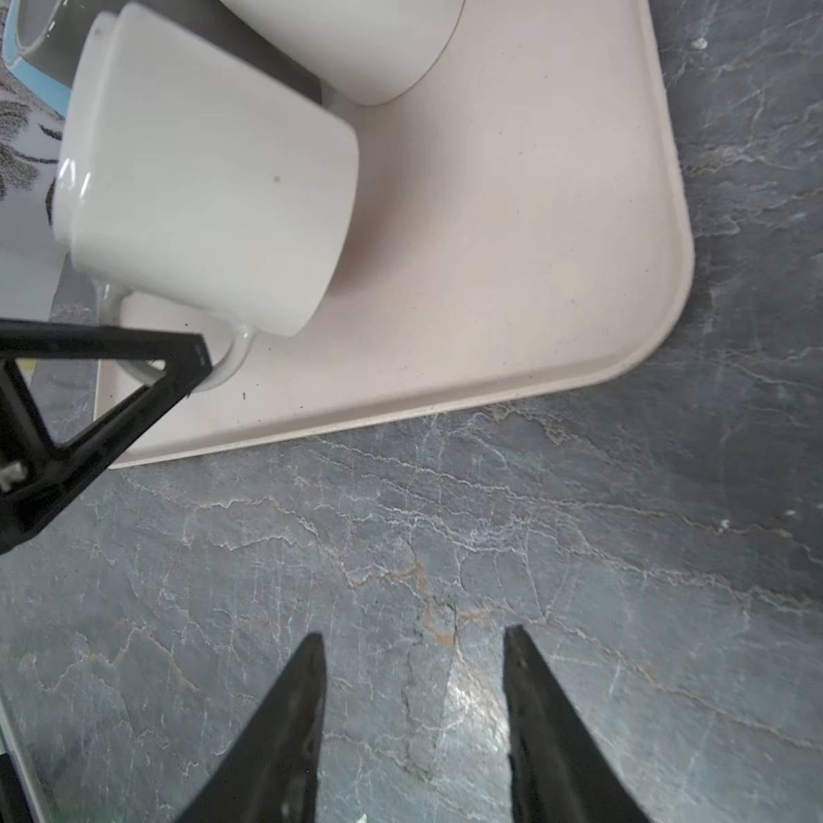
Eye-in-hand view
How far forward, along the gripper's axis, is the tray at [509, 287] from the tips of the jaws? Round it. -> Approx. 0.12m.
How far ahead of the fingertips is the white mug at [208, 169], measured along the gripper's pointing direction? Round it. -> Estimated 0.10m.
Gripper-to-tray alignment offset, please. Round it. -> Roughly 0.04m to the right and 0.04m up.
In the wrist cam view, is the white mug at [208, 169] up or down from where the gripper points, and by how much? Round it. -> Should be 0.08m up.
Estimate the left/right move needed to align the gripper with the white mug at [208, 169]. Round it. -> Close to 0.06m to the left.
